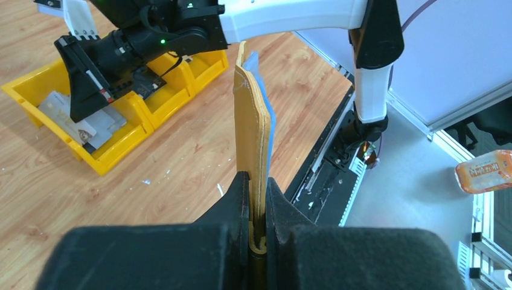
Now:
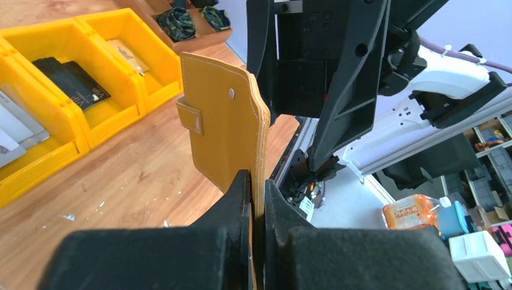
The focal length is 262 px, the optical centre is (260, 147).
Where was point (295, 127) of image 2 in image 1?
[347, 88]
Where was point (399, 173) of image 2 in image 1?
[498, 125]
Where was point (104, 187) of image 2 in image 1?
[169, 158]
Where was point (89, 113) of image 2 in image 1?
[151, 100]
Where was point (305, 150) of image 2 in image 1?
[354, 112]
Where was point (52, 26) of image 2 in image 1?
hidden
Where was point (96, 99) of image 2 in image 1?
[155, 87]
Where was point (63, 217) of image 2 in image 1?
[142, 181]
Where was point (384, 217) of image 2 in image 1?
[457, 177]
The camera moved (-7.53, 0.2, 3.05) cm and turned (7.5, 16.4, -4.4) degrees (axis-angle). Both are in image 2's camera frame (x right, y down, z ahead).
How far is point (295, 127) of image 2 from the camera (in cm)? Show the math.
In image 1: (347, 88)
Lens distortion: small
With the camera's turn undone = (347, 88) rotated by (-7.5, -16.4, 4.4) degrees = (271, 129)
Shift in x = 271 − 295 = -24 px
Pixels from centre = 271 − 260 = 11 px
Depth = (focal length × move right − pixels from centre × move ahead) / shift = (262 × (-7.53) − 11 × 3.05) / (-24) = (-1972.86 − 33.55) / (-24) = -2006.41 / (-24) = 83.6 cm
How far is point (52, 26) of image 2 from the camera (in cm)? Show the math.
In image 1: hidden, so can't triangulate
Depth by eye ≈ 38.8 cm
